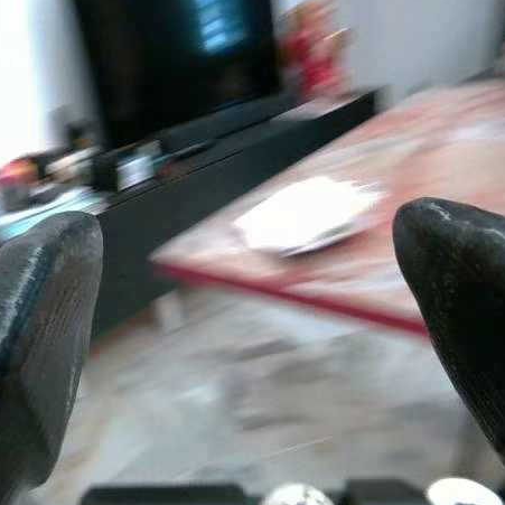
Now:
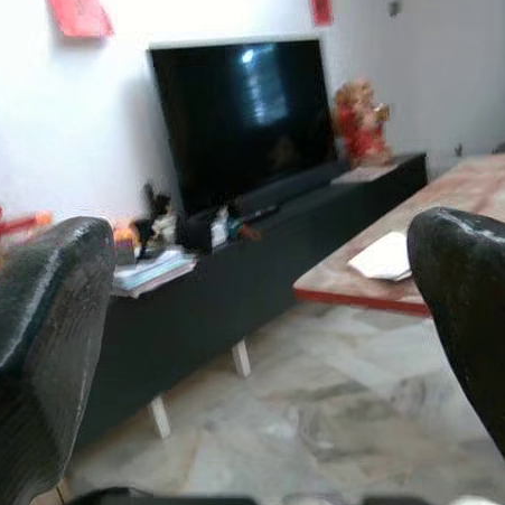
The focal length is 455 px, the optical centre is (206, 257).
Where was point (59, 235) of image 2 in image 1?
on the gripper
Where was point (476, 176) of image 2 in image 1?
[422, 100]
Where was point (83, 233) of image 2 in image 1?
on the gripper
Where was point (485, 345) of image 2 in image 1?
on the gripper
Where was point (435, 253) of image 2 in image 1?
on the gripper
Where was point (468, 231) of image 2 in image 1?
on the gripper
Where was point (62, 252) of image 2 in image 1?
on the gripper
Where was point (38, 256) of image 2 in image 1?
on the gripper
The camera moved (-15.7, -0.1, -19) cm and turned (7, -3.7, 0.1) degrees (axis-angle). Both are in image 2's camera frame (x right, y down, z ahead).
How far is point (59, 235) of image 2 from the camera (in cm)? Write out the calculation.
Match in image 1: it moves with the camera, so can't triangulate
Estimated depth ~ 7.9 cm
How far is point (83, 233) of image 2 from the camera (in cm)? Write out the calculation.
Match in image 1: it moves with the camera, so can't triangulate
Estimated depth ~ 8.2 cm
